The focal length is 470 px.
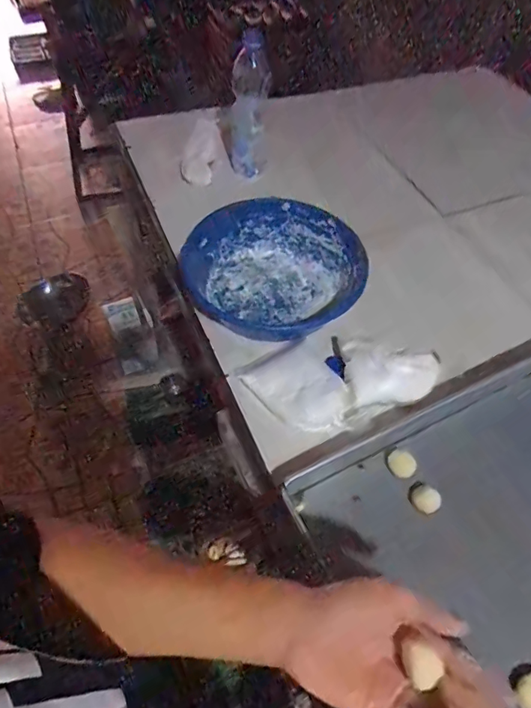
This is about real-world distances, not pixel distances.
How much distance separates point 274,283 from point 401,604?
0.49 metres

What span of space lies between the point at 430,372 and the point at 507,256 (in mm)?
239

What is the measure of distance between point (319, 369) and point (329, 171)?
1.786ft

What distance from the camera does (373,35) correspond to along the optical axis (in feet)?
2.60

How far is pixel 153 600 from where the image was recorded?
1.222 feet

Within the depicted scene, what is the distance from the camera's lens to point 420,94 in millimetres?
784

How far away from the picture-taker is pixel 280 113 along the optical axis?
2.819 ft

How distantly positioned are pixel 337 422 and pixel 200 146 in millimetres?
575

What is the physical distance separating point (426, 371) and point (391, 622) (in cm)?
32.4

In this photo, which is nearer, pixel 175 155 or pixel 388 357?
pixel 388 357

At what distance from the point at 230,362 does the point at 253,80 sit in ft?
1.62

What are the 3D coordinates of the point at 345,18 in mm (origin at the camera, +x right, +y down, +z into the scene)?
(127, -530, 750)

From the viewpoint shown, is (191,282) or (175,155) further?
(175,155)

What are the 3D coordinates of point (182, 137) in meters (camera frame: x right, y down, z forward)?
(-0.148, -0.384, 0.841)

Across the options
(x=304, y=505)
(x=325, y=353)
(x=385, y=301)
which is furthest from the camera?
(x=385, y=301)

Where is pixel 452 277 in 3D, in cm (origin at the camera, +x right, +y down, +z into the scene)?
(28.7, -11.7, 72.8)

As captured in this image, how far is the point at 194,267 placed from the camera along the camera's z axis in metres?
0.74

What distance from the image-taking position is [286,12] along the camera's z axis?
69.8 centimetres

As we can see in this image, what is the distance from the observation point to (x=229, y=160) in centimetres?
89.2

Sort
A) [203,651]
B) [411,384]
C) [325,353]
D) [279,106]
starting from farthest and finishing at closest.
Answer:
[279,106] > [325,353] > [411,384] > [203,651]

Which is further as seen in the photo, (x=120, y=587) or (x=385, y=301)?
(x=385, y=301)

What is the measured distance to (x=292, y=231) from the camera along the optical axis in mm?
776

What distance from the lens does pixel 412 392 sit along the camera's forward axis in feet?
2.01
